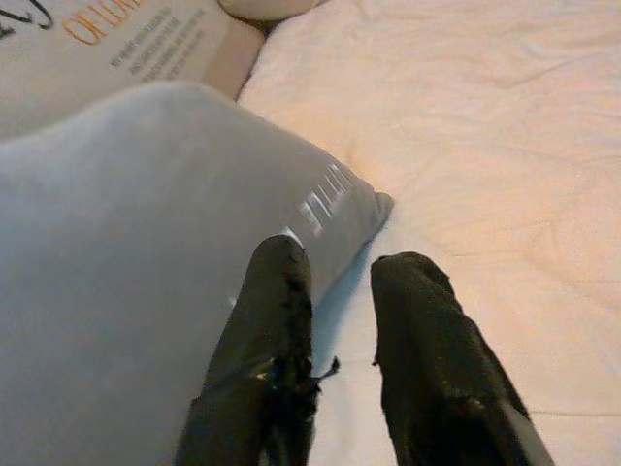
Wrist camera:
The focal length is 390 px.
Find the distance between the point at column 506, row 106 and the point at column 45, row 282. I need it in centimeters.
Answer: 38.8
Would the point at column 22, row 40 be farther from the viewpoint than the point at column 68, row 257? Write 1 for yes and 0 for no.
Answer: 1
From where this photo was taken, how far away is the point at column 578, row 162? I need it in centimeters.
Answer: 28.8
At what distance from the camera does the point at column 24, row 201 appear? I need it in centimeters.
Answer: 18.4
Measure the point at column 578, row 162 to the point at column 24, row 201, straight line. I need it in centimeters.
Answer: 35.1
